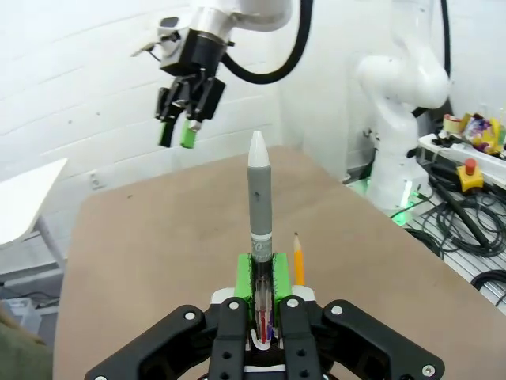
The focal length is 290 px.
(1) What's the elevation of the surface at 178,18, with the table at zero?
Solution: approximately 0.356 m
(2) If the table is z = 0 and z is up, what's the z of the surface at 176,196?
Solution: approximately 0.000 m
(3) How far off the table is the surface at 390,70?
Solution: approximately 0.226 m
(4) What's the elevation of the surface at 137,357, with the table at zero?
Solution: approximately 0.231 m
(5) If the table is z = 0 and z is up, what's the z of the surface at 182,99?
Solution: approximately 0.228 m
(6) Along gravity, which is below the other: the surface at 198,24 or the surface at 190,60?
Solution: the surface at 190,60
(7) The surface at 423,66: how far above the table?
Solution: approximately 0.247 m
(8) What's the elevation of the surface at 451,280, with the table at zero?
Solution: approximately 0.000 m
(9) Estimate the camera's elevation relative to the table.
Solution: approximately 0.312 m
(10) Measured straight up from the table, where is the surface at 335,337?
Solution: approximately 0.213 m
